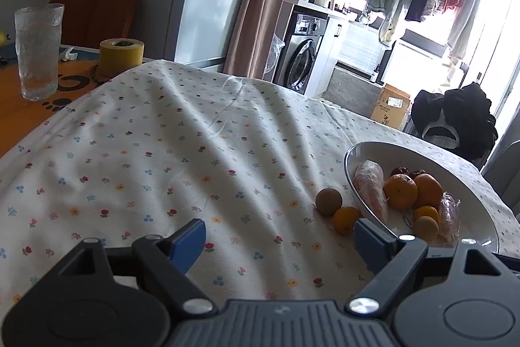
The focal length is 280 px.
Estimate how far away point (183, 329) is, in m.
0.05
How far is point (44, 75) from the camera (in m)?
0.27
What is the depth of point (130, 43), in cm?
41.5
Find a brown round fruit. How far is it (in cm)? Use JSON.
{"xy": [328, 201], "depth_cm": 25.7}
